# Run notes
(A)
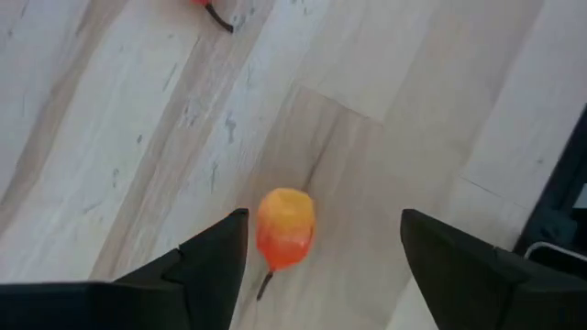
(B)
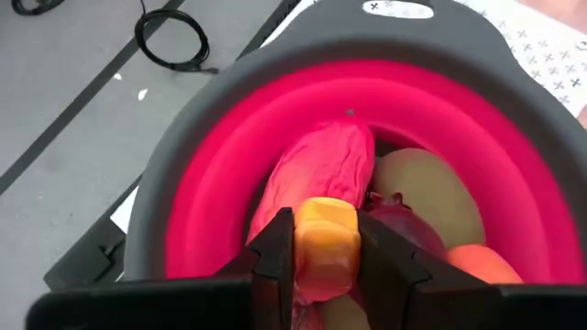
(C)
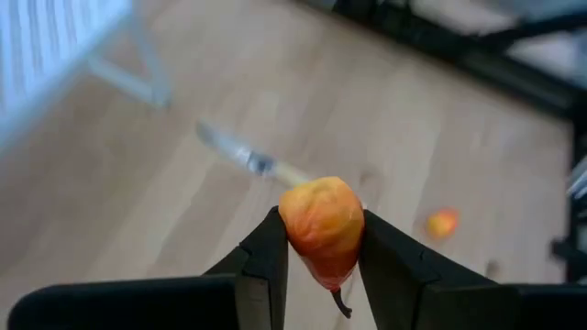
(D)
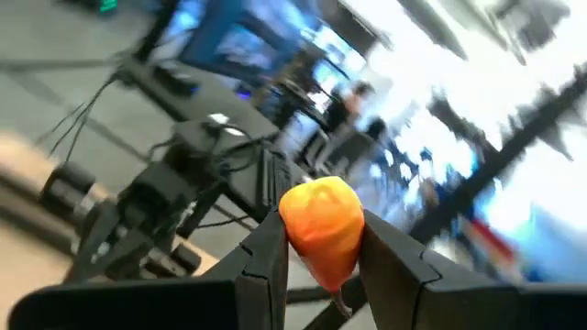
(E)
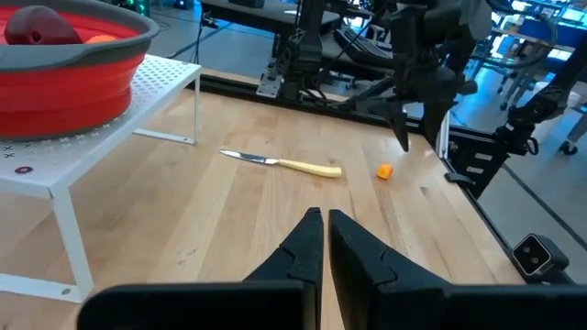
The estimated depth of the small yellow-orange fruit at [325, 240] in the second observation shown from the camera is 8.8 cm.
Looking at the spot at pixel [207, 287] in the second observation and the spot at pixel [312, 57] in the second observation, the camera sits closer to the spot at pixel [207, 287] in the second observation.
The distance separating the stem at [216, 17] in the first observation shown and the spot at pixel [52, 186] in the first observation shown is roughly 10.6 cm.
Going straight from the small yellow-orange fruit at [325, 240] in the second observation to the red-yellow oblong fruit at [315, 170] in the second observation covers 6.6 cm.
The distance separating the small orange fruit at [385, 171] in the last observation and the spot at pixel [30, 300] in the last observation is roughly 50.0 cm.
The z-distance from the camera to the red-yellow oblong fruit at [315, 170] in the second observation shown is 15.1 cm.
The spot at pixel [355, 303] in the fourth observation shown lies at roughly 51.5 cm from the camera.
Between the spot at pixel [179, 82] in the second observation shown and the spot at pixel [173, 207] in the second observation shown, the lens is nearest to the spot at pixel [173, 207] in the second observation shown.
